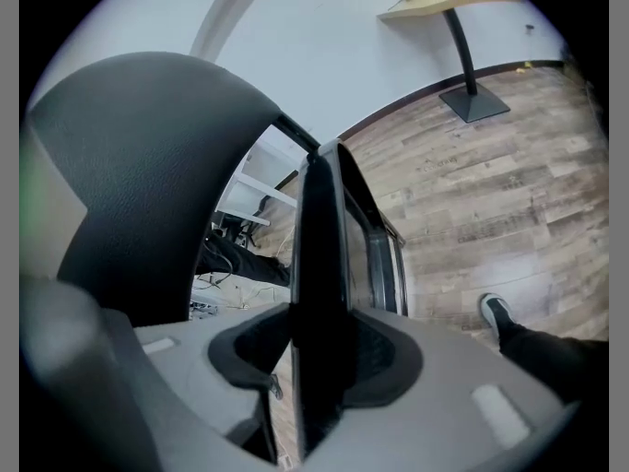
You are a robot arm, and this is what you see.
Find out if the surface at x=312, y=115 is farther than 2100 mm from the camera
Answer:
no
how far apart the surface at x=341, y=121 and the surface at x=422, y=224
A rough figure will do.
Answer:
1139 mm
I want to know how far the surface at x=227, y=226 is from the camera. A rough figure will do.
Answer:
1886 mm
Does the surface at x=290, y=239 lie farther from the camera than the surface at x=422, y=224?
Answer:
yes
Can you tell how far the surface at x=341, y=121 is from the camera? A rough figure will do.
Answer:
1070 mm
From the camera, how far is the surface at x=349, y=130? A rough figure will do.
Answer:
1137 mm
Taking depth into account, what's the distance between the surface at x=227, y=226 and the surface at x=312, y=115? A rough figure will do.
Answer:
1813 mm
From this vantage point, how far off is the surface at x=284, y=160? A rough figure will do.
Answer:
1505 mm
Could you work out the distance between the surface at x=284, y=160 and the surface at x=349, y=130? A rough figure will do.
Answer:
799 mm
